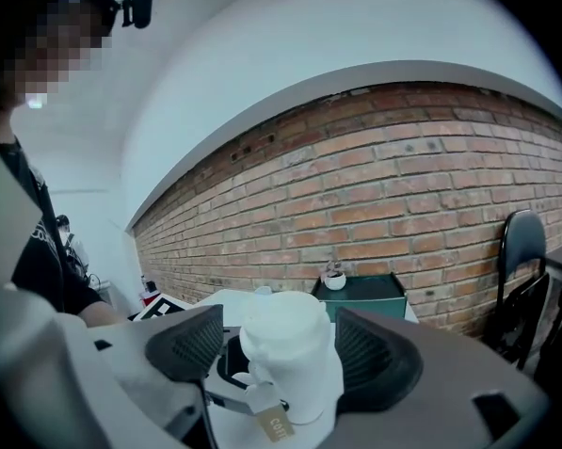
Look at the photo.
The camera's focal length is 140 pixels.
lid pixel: <285, 334>
